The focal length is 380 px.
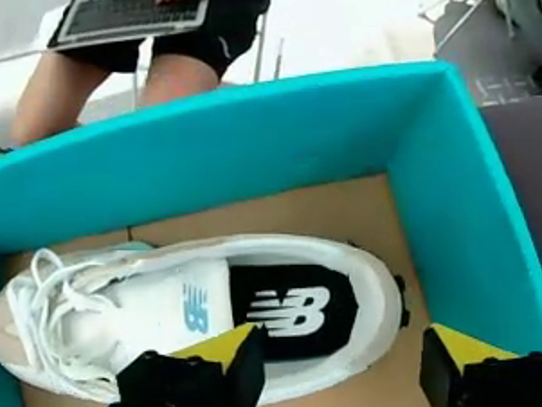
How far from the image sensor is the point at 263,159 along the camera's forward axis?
231 mm

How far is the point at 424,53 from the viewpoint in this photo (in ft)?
4.221

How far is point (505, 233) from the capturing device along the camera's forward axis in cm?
14.9

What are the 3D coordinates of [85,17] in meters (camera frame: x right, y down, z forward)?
(-0.386, -0.354, 0.624)

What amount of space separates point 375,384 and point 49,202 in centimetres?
25.3

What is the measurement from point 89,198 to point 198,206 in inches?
3.35

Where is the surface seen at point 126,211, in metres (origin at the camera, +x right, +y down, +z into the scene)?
(-0.104, 0.006, 0.258)

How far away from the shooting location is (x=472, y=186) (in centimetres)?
17.0

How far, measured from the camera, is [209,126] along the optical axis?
0.183 meters

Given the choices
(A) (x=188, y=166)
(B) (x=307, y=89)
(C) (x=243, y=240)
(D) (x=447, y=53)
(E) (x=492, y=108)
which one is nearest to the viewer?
(B) (x=307, y=89)

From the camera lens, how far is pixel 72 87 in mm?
645

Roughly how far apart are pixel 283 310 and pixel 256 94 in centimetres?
12.7

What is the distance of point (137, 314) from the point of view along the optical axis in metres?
0.186

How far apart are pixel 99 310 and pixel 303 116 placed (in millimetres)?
153

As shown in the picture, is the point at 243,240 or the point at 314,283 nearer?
the point at 243,240

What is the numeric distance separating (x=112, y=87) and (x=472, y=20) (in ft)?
4.939

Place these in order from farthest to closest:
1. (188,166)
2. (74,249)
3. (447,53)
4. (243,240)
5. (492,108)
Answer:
(447,53) > (492,108) > (74,249) > (188,166) > (243,240)

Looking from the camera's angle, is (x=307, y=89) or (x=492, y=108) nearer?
(x=307, y=89)

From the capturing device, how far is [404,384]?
0.243 meters

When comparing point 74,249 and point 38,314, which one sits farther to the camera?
point 74,249

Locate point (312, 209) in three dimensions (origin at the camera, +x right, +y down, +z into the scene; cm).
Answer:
(3.1, 0.5, 28.6)

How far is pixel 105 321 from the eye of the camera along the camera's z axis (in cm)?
18.9

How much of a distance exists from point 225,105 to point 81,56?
64.0cm
